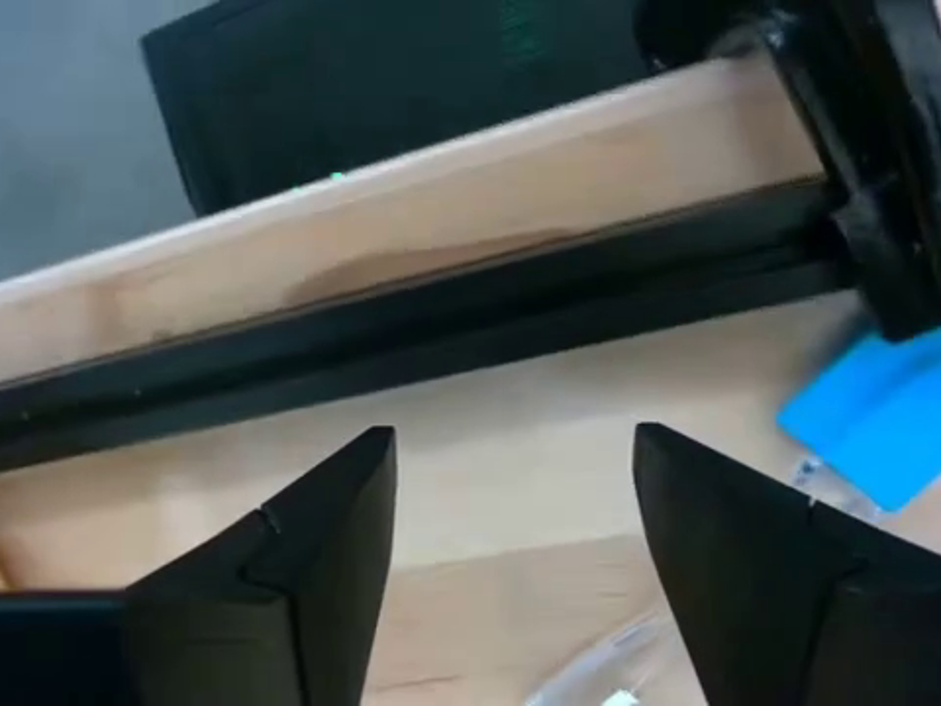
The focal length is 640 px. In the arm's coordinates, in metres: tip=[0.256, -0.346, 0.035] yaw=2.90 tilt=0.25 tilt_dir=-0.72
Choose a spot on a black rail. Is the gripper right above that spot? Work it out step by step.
Black rail: pixel (430, 322)
Where the gripper would land: (552, 390)
Error right in the picture ~ -0.023 m
Error up in the picture ~ 0.018 m
Picture right, in the arm's axes = (cos(yaw), sin(yaw)) = (cos(2.90), sin(2.90)) = (-0.971, 0.239)
Picture up, in the arm's axes = (-sin(yaw), cos(yaw)) = (-0.239, -0.971)
Move = error right * picture right + error up * picture up = -0.023 * (-0.971, 0.239) + 0.018 * (-0.239, -0.971) = (0.018, -0.023) m
Goal = tip + move = (0.256, -0.346) + (0.018, -0.023) = (0.274, -0.369) m
Length of the move = sqrt(0.018**2 + (-0.023)**2) = 0.029 m
Lined up (within 0.02 m)? 0.029 >= 0.02, so no
